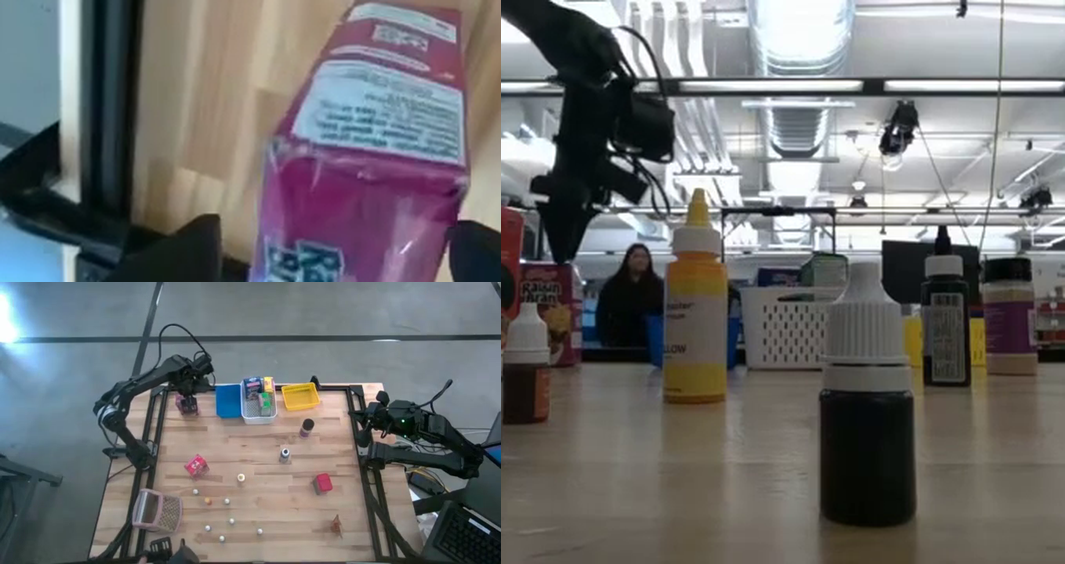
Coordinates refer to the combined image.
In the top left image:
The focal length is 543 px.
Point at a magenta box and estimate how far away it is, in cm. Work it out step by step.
Location: (366, 199)
Edges: (264, 160), (456, 216)
Apparent span = sqrt((456 - 264)^2 + (216 - 160)^2) = 200 px
Actual span ≈ 3.9 cm
Distance = focal length * actual span / apparent span = 543 * 3.9 / 200 = 10.6 cm
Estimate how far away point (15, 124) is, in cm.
137.1
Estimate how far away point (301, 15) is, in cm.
21.9
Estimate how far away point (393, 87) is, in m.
0.128
